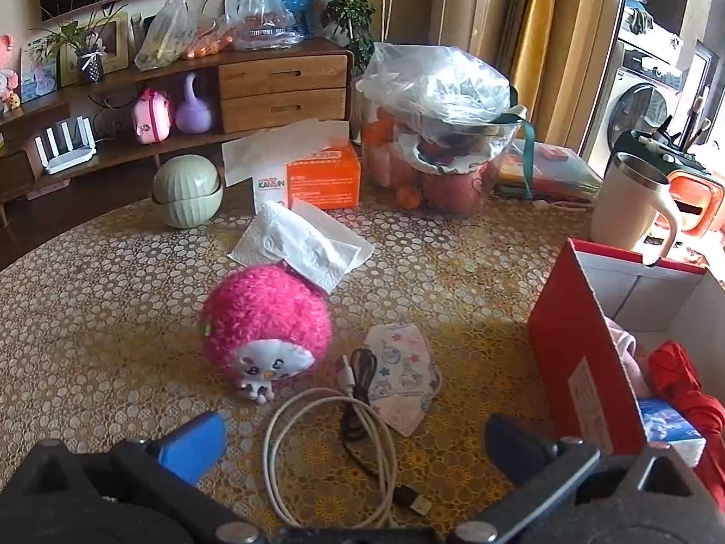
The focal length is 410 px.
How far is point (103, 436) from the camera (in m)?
0.28
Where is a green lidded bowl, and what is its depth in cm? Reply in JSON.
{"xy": [187, 191], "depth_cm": 41.5}
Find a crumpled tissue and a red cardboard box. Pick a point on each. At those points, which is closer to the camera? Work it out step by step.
Crumpled tissue: at (306, 245), depth ~ 42.9 cm
Red cardboard box: at (572, 343), depth ~ 29.4 cm
Compare the depths: 29.4 < 42.9
Answer: red cardboard box
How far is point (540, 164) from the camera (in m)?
0.56
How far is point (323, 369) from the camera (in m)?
0.34
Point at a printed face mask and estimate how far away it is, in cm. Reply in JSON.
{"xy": [404, 375], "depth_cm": 33.7}
